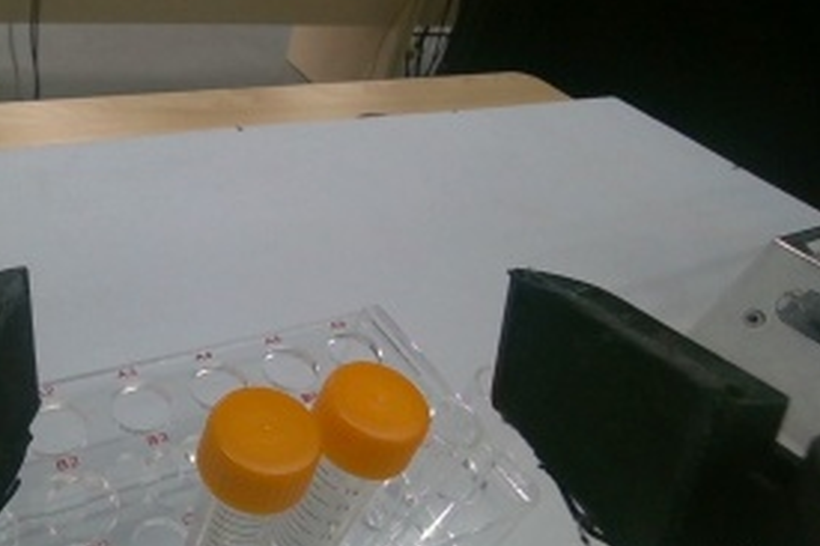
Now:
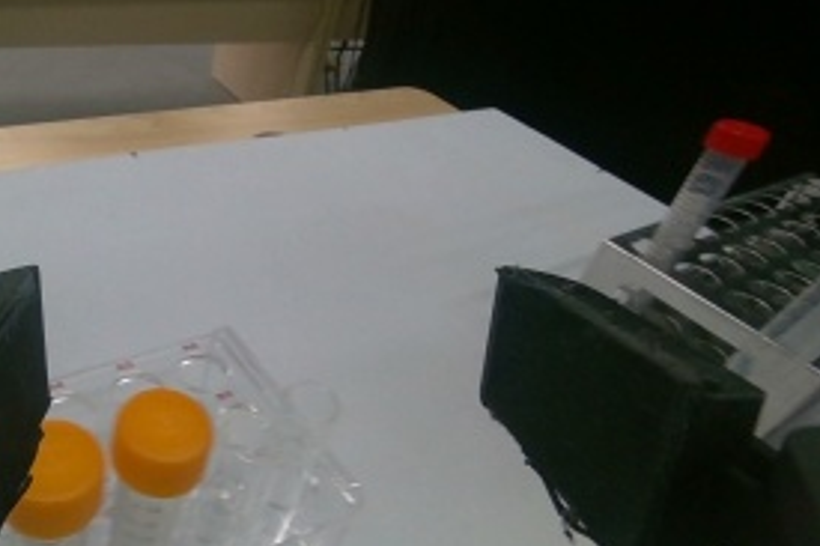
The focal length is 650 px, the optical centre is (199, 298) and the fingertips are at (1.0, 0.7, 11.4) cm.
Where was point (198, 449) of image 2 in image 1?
[416, 428]
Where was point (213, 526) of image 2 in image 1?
[385, 514]
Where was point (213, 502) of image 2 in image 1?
[392, 488]
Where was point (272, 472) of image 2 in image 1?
[438, 461]
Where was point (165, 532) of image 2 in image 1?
[352, 516]
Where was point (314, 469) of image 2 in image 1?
[483, 462]
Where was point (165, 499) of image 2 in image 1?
[369, 480]
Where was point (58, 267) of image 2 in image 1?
[173, 237]
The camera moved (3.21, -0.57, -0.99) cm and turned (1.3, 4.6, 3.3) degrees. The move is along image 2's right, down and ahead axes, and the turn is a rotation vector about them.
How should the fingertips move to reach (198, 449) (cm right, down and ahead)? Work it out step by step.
Same point in image 1: (416, 428)
Lens distortion: small
Corrected for the turn = (416, 428) rotated by (-1.3, -4.6, -3.3) degrees = (368, 429)
Shift in x = 368 - 198 = 170 px
Pixels from centre = 368 - 199 = 169 px
Depth = (focal length * move right - pixels from centre * move ahead) / shift = (650 * 3.21 - 169 * (-0.99)) / 170 = (2086.5 - (-167.31)) / 170 = 2253.81 / 170 = 13.3 cm
Right of the camera = (x - centre x) * depth / focal length = (198 - 199) * 13.3 / 650 = 0.0 cm
Down from the camera = (y - centre y) * depth / focal length = (449 - 298) * 13.3 / 650 = 3.1 cm
Offset = (right, down, depth) - fingertips = (0.0, 3.1, 13.3) - (1.0, 0.7, 11.4) = (-1.0, 2.4, 1.9) cm
Would closing now pinch that exact spot? no
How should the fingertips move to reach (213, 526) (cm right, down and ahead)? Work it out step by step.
Same point in image 1: (385, 514)
Lens distortion: small
Corrected for the turn = (385, 514) rotated by (-1.3, -4.6, -3.3) degrees = (343, 516)
Shift in x = 343 - 213 = 130 px
Pixels from centre = 343 - 199 = 144 px
Depth = (focal length * move right - pixels from centre * move ahead) / shift = (650 * 3.21 - 144 * (-0.99)) / 130 = (2086.5 - (-142.56)) / 130 = 2229.06 / 130 = 17.1 cm
Right of the camera = (x - centre x) * depth / focal length = (213 - 199) * 17.1 / 650 = 0.4 cm
Down from the camera = (y - centre y) * depth / focal length = (526 - 298) * 17.1 / 650 = 6.0 cm
Offset = (right, down, depth) - fingertips = (0.4, 6.0, 17.1) - (1.0, 0.7, 11.4) = (-0.6, 5.3, 5.7) cm
Would closing now pinch that exact spot? no
